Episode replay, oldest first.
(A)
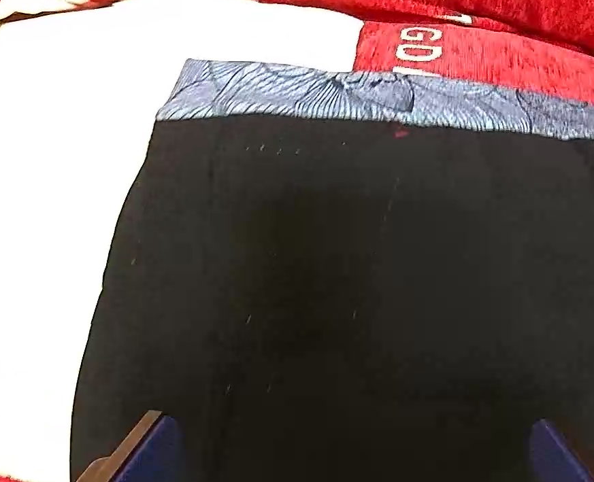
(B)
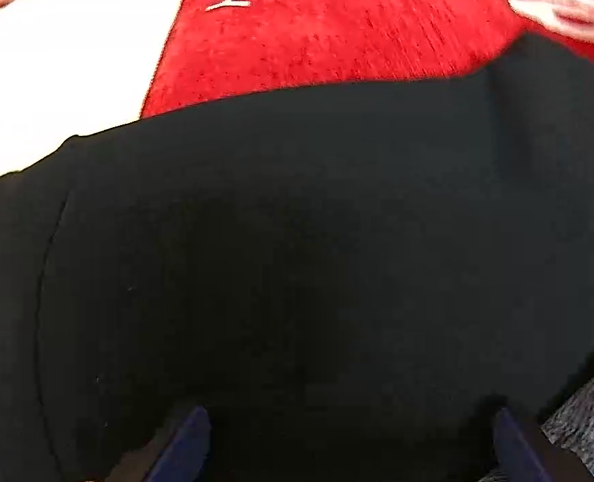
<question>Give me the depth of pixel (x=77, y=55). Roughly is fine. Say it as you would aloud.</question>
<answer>twenty-seven centimetres</answer>
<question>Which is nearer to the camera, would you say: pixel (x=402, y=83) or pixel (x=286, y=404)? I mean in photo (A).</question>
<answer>pixel (x=286, y=404)</answer>
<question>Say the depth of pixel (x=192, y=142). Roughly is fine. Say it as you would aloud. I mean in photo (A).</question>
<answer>twenty-two centimetres</answer>
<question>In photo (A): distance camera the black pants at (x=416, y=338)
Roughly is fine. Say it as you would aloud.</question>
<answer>fifteen centimetres</answer>
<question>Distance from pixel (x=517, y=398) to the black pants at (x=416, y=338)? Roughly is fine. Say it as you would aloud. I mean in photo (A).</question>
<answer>five centimetres</answer>
